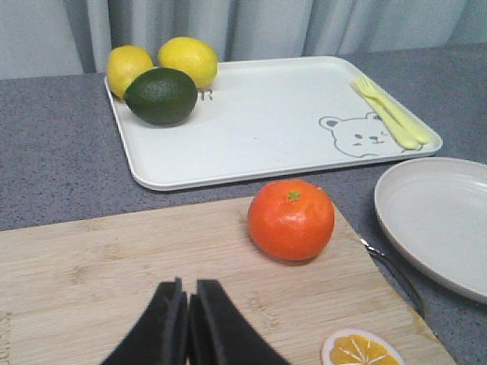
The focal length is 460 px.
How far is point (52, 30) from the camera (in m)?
0.606
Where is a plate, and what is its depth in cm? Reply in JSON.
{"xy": [432, 198], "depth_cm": 48.3}
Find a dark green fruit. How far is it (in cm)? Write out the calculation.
Location: (161, 95)
Edge pixels: (139, 75), (186, 116)
Size in pixels = sqrt((186 - 139)**2 + (116 - 75)**2) = 62 px
Real size ~ 7.0 cm
Depth = focal length * real size / size in pixels = 460 * 7.0 / 62 = 51.9 cm
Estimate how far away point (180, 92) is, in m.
0.523
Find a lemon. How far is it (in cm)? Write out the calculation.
Location: (188, 55)
Edge pixels: (165, 43), (216, 74)
Size in pixels = sqrt((216 - 165)**2 + (74 - 43)**2) = 60 px
Real size ~ 7.8 cm
Depth = focal length * real size / size in pixels = 460 * 7.8 / 60 = 59.8 cm
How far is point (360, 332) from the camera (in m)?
0.337
